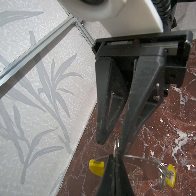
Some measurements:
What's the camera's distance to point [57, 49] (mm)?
roughly 625 mm
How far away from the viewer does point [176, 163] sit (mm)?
roughly 257 mm
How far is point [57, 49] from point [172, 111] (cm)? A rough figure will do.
roughly 61 cm
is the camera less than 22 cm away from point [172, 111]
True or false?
false
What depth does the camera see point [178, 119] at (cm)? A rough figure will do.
roughly 31 cm
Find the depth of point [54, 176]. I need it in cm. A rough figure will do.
roughly 52 cm
